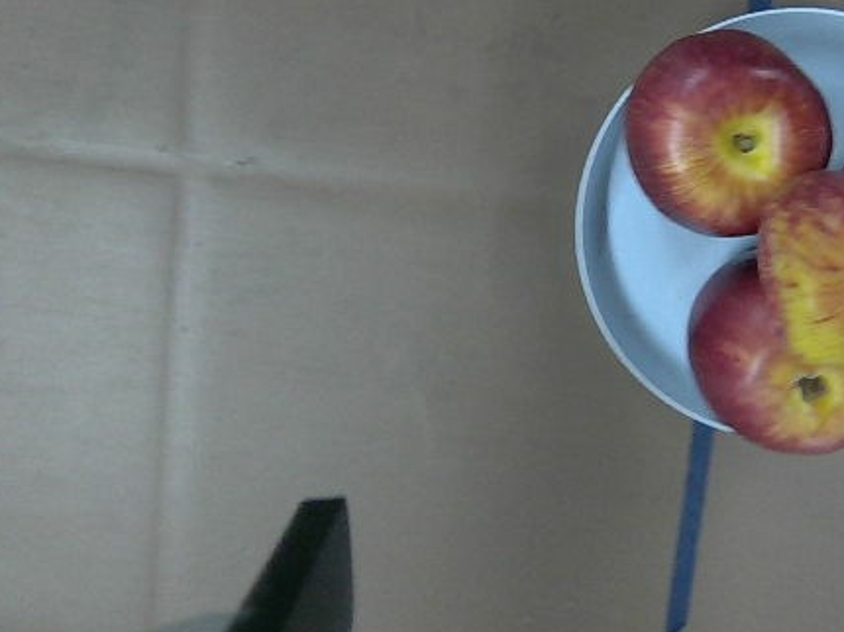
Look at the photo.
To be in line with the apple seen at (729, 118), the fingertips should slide 5 cm right.
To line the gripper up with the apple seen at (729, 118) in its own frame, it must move 7 cm up.
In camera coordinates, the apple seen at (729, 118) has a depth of 32 cm.
